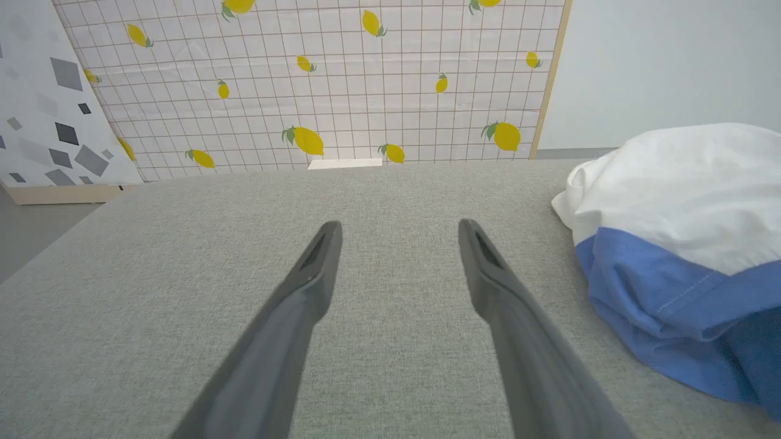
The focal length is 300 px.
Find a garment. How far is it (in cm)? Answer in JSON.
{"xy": [678, 200], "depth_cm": 17.9}
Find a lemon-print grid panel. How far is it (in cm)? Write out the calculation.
Position in the image: (341, 85)
Edges: (94, 90), (544, 90)
Apparent size = 544 − 94 = 450 px
Actual size ≈ 124.4 cm
Distance = focal length × actual size ÷ apparent size = 300 × 124.4 ÷ 450 = 82.9 cm
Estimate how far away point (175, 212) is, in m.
0.32
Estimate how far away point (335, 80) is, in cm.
79.2
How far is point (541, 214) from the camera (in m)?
0.28
